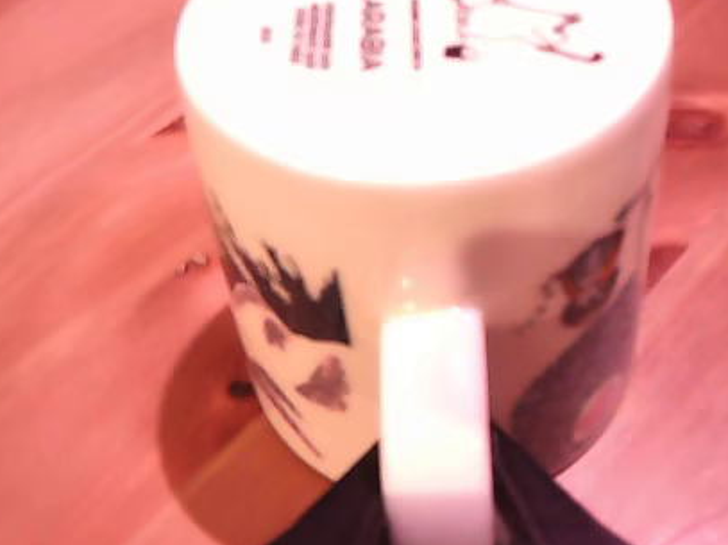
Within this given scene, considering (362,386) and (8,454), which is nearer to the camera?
(362,386)

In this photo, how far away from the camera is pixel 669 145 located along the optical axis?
20.2 centimetres

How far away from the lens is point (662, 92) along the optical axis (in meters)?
0.100

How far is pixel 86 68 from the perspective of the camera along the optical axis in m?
0.253

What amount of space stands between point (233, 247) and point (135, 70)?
15.5 cm

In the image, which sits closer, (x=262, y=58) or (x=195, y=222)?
(x=262, y=58)

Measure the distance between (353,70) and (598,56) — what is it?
0.100 feet

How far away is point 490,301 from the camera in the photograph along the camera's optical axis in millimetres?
102

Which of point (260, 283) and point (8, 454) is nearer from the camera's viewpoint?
point (260, 283)

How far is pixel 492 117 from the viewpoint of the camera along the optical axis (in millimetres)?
94

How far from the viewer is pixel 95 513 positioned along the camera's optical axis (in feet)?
0.514

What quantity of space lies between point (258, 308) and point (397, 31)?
4.4cm

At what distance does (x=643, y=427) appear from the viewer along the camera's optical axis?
15.2 centimetres

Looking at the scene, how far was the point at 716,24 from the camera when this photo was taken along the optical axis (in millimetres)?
232

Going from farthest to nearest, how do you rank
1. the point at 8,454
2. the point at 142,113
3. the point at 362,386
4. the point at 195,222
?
1. the point at 142,113
2. the point at 195,222
3. the point at 8,454
4. the point at 362,386

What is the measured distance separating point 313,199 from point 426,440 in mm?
31

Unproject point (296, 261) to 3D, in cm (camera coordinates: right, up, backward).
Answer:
(-0.9, 0.1, -10.4)

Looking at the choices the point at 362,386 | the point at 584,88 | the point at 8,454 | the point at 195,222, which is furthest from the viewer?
the point at 195,222

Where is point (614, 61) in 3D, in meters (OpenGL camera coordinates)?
(0.031, 0.026, -0.099)

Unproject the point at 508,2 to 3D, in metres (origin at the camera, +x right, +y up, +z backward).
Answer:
(0.020, 0.036, -0.108)

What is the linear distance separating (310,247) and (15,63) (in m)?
0.196

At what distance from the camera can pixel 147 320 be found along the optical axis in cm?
18.6
